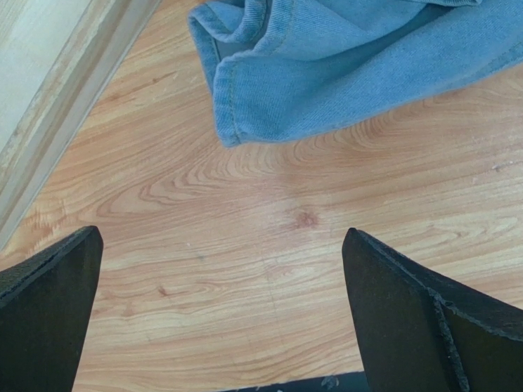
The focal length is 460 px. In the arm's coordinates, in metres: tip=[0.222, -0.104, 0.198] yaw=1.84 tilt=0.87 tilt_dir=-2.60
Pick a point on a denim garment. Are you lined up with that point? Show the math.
Denim garment: at (378, 12)
Where the gripper would land if it went straight down: (304, 199)
Offset right in the picture ≈ 0.048 m
Offset up in the picture ≈ 0.121 m
Picture right, in the arm's axes = (cos(yaw), sin(yaw)) = (cos(1.84), sin(1.84)) = (-0.266, 0.964)
Picture up, in the arm's axes = (-sin(yaw), cos(yaw)) = (-0.964, -0.266)
Move = offset right × picture right + offset up × picture up = 0.048 × (-0.266, 0.964) + 0.121 × (-0.964, -0.266) = (-0.129, 0.014) m
Target = tip + move = (0.222, -0.104) + (-0.129, 0.014) = (0.093, -0.090) m
Length of the move = √((-0.129)² + 0.014²) = 0.130 m
Lined up (within 0.02 m)? 0.130 ≥ 0.02, so no
